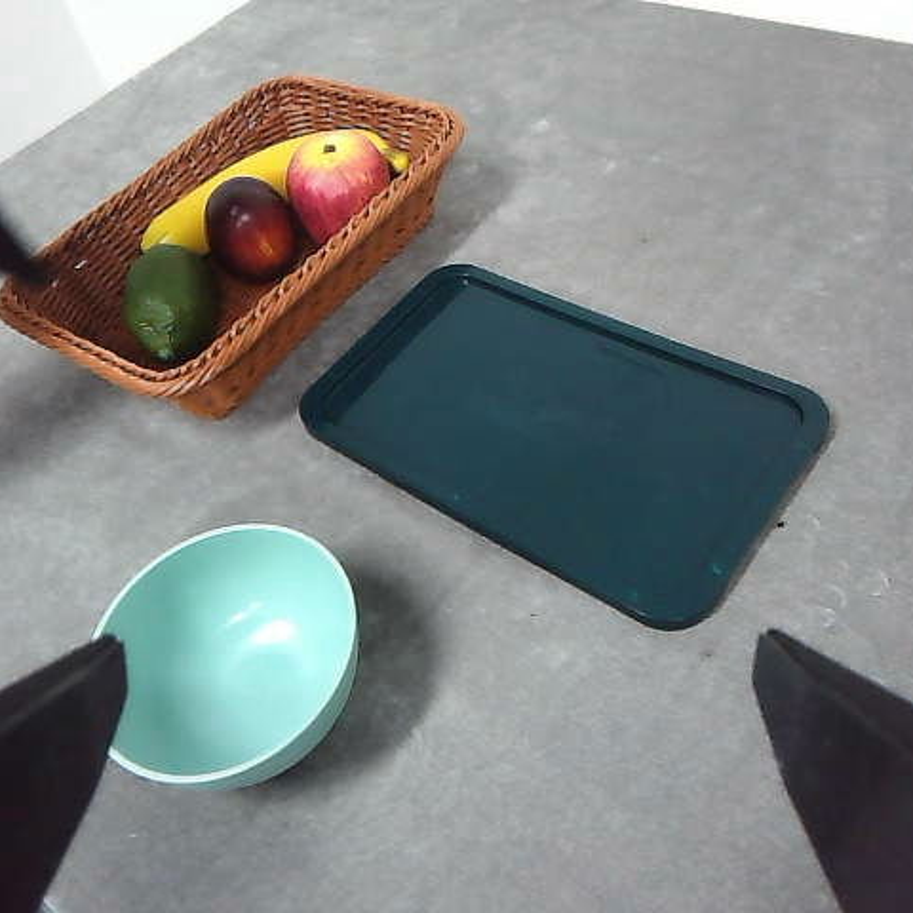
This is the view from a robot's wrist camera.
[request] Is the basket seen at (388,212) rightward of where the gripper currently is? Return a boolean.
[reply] false
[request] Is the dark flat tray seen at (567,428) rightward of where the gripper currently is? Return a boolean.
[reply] true
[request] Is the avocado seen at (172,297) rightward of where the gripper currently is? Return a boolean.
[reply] false
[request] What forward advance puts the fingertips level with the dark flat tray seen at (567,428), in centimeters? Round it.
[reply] 34 cm
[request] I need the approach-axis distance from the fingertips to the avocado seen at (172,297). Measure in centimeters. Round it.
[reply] 40 cm
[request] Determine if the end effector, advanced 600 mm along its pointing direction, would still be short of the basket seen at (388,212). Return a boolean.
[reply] false
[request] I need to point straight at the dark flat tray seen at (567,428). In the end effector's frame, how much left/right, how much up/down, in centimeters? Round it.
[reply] right: 7 cm, down: 9 cm
